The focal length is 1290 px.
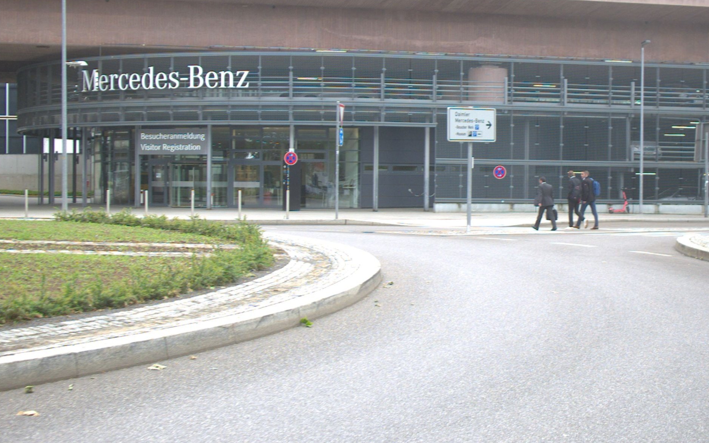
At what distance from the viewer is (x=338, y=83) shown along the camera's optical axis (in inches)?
2764

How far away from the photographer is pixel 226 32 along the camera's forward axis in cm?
6279

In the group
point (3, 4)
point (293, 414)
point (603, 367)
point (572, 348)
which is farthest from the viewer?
point (3, 4)

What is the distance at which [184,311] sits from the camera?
12.3 m

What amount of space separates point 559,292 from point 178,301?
5945 mm

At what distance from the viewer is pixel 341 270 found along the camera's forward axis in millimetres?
17534

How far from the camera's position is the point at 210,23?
205 ft

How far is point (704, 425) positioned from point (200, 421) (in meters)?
3.15

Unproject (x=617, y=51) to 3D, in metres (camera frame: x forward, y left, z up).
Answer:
(67.19, -13.70, 8.81)

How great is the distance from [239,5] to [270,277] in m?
48.4

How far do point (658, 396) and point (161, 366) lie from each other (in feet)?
11.9

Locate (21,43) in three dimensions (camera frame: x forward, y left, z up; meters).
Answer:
(61.40, 15.85, 8.43)

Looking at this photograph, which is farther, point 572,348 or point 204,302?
point 204,302

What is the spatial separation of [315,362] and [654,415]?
2969 millimetres

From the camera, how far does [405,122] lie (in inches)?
2328

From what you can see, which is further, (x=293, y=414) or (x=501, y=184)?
(x=501, y=184)

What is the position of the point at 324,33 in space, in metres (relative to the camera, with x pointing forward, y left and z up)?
(63.82, 1.50, 9.25)

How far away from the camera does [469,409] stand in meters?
8.56

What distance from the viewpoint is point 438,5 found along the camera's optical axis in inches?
2512

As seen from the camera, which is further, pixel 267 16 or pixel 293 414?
pixel 267 16

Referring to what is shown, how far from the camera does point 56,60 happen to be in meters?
64.9

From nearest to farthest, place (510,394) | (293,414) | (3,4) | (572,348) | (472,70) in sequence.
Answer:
(293,414) → (510,394) → (572,348) → (3,4) → (472,70)

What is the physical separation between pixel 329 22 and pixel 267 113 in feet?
18.5
